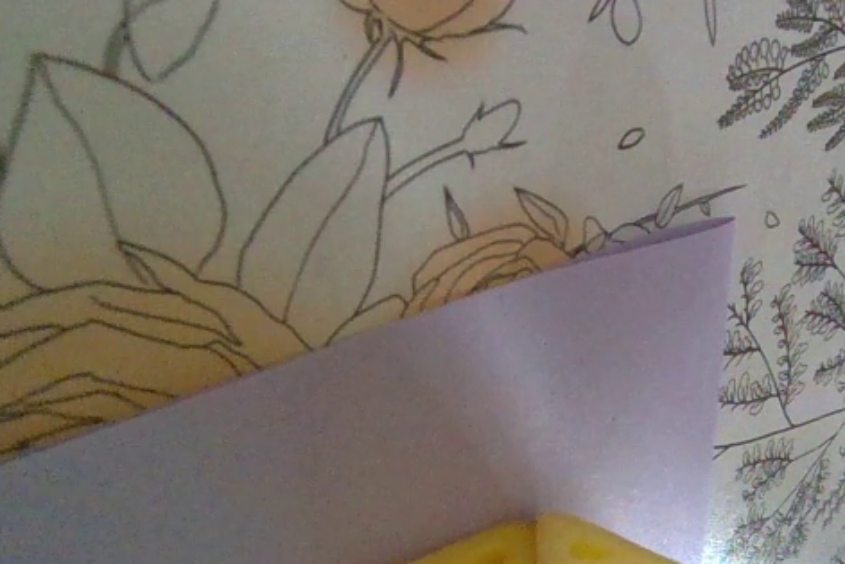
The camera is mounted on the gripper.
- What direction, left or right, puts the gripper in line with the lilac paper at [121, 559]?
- left
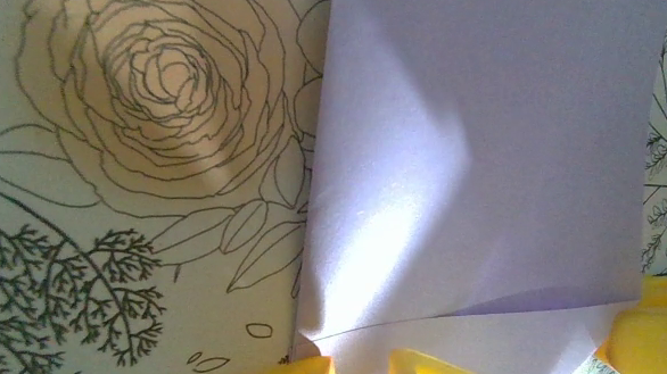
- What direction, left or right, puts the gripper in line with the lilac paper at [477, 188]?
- right
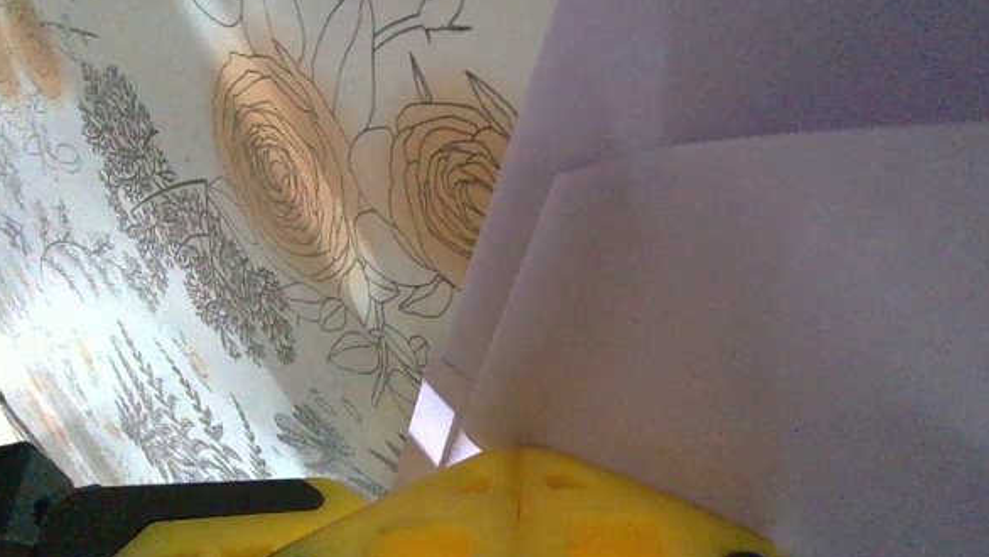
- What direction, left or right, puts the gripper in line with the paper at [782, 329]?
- right
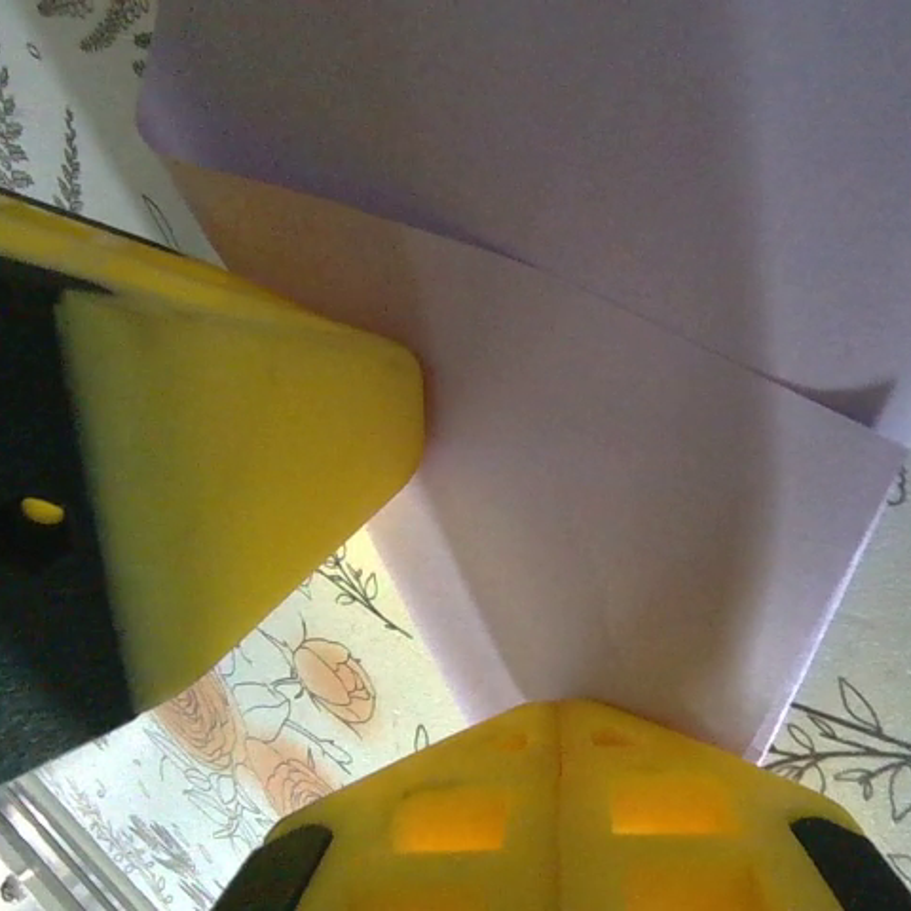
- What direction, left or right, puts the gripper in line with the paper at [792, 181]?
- right
